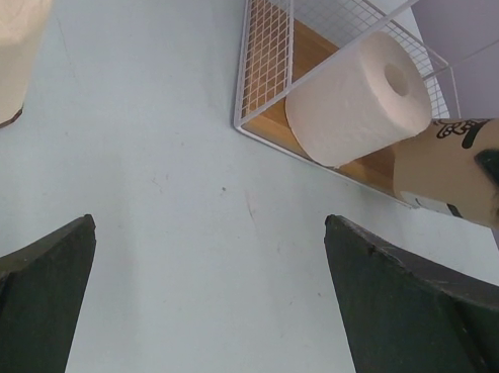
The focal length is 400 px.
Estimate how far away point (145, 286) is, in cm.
30.2
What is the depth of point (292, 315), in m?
0.370
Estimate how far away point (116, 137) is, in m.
0.328
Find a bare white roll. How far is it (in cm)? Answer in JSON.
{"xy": [365, 103], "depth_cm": 35.8}
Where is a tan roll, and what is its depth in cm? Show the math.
Pixel: (439, 177)
Edge pixels: (463, 120), (463, 217)
Size in the image = 217 - 120 = 97 px
Real size ≈ 9.8 cm
Depth = focal length · real size / size in the image = 400 · 9.8 / 97 = 40.4 cm
